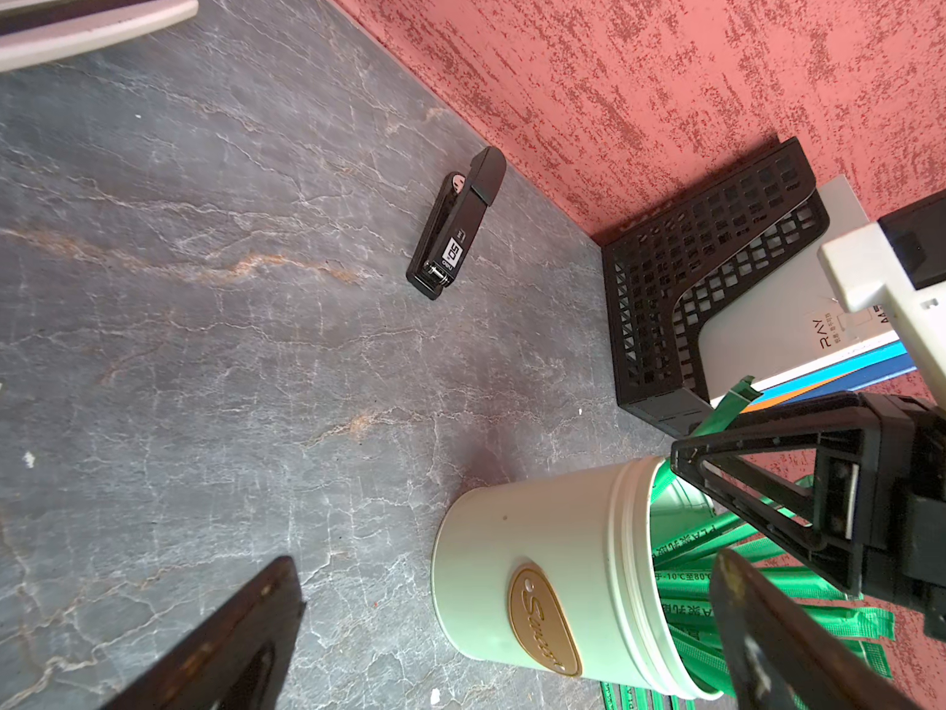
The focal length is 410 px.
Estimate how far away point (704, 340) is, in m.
0.589
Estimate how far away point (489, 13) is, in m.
0.414
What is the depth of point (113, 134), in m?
0.217
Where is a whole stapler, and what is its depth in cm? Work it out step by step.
Location: (459, 227)
Endpoints: (419, 290), (490, 147)
Size in the image = sqrt((490 - 419)**2 + (290 - 147)**2) = 160 px
Physical size ~ 14.6 cm
Depth = focal length * physical size / size in the image = 410 * 14.6 / 160 = 37.4 cm
